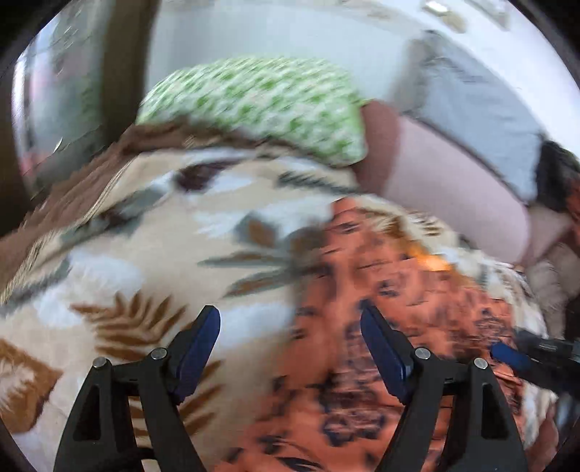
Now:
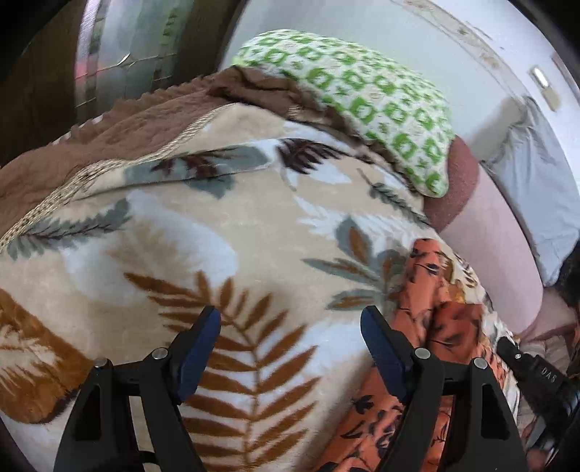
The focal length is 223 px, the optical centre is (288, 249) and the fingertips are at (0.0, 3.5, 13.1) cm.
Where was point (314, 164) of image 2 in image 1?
[207, 182]
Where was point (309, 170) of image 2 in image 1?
[206, 188]
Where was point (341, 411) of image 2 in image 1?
[255, 393]
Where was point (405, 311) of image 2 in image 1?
[324, 279]
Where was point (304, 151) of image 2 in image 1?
[196, 174]
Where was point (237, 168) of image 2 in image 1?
[139, 208]
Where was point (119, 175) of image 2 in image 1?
[58, 241]
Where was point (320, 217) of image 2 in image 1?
[218, 222]
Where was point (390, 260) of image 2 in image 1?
[303, 237]
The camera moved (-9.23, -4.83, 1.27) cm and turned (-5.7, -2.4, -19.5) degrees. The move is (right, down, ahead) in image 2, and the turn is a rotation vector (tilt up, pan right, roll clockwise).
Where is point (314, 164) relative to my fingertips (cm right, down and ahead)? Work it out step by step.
Same point in image 1: (207, 182)
Lens distortion: small
Corrected for the turn = (207, 182) rotated by (5.7, 2.4, 19.5) degrees = (246, 136)
Shift in x = 246 − 314 = -68 px
Pixels from centre = 246 − 288 = -42 px
Depth = (focal length × move right − pixels from centre × move ahead) / shift = (223 × (-9.23) − (-42) × 1.27) / (-68) = (-2058.29 − (-53.34)) / (-68) = -2004.95 / (-68) = 29.5 cm
Right of the camera ≈ 3.6 cm
Down from the camera ≈ -12.0 cm
Offset = (right, down, depth) − fingertips = (3.6, -12.0, 29.5) − (0.0, 3.5, 13.1) = (3.6, -15.5, 16.4) cm
Between the fingers? no
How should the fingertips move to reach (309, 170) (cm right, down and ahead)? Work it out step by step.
Same point in image 1: (206, 188)
Lens distortion: too large to triangulate
Estimated depth ≈ 28.7 cm
Right of the camera ≈ 2.9 cm
Down from the camera ≈ -10.6 cm
Offset = (right, down, depth) − fingertips = (2.9, -10.6, 28.7) − (0.0, 3.5, 13.1) = (2.9, -14.1, 15.6) cm
Between the fingers? no
